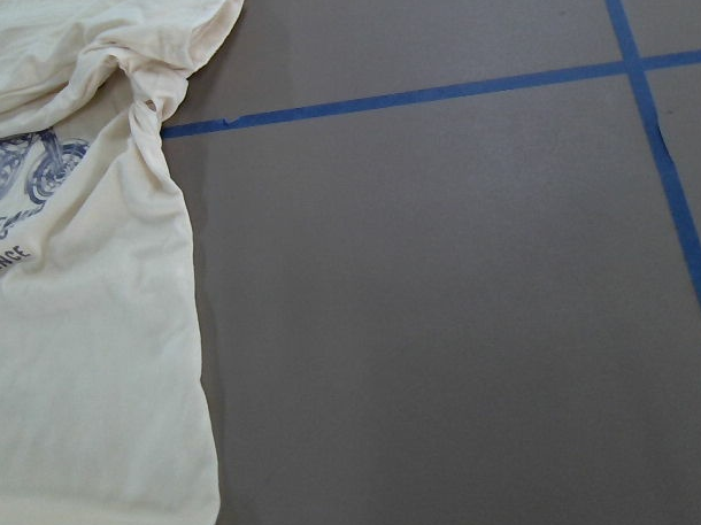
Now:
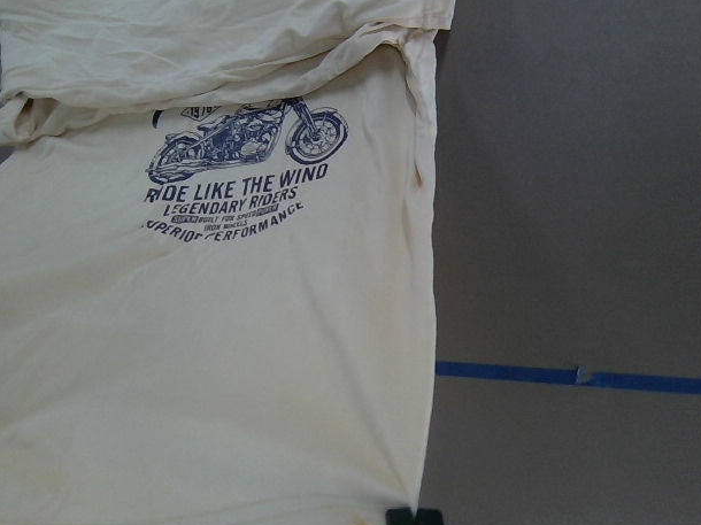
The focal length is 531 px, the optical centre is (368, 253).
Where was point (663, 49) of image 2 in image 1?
[567, 356]
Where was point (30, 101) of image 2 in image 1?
out of view
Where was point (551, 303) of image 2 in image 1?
out of view
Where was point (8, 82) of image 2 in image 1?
out of view
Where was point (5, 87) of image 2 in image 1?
out of view
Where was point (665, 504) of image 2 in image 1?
out of view
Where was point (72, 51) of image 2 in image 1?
out of view
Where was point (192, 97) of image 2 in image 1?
out of view
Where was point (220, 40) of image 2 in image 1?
out of view
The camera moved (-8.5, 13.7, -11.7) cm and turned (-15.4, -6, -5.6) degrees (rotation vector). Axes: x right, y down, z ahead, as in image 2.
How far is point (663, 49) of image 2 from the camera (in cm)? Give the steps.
Match in image 1: (567, 356)
Lens distortion: small
With the camera's turn undone = (567, 356) rotated by (15.4, 6, 5.6) degrees = (624, 236)
Shift in y = 236 − 49 = 187 px
Pixels from centre = 236 − 253 = -17 px
Depth = (focal length × move down − pixels from centre × move ahead) ÷ shift = (531 × 13.7 − (-17) × (-11.7)) ÷ 187 = (7274.7 − 198.9) ÷ 187 = 7075.8 ÷ 187 = 37.8 cm
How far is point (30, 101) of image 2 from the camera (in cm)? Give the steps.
Match in image 1: out of view, so can't triangulate
Estimated depth ≈ 49.7 cm
